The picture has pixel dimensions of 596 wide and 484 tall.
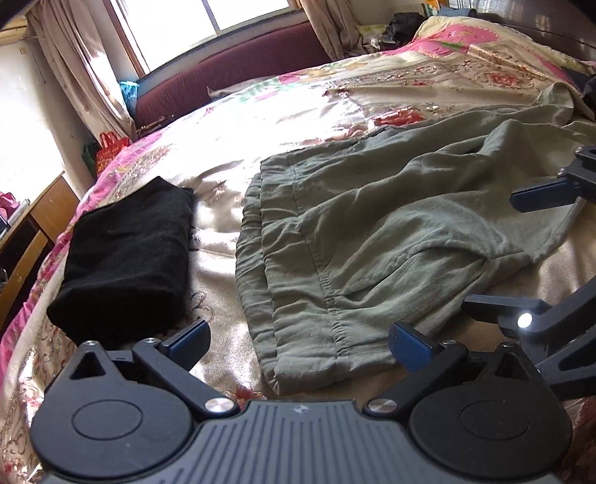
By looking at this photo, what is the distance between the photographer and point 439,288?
139 millimetres

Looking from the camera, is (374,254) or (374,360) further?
(374,254)

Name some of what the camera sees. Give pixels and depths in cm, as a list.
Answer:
- bed (298,123): 50.8 cm
- green pants (372,238): 19.9 cm

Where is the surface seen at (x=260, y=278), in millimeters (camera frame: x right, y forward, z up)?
(-32, 219, -15)

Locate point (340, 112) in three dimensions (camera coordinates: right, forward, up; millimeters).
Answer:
(79, 486, 288)

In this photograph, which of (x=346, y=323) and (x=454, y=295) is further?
(x=346, y=323)

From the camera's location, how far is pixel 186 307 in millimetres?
243

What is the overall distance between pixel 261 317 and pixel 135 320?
0.464 feet

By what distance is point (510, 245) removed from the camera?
0.509ft

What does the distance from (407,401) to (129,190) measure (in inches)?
29.22

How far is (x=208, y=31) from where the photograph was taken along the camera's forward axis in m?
1.62

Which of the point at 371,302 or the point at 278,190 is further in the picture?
the point at 278,190

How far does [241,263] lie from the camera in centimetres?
23.9

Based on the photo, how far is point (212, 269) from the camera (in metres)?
0.26

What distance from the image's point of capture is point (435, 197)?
20.3cm

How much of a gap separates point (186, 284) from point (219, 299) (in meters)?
0.05

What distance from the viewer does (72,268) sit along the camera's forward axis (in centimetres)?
27.8

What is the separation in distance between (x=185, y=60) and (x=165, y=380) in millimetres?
2467
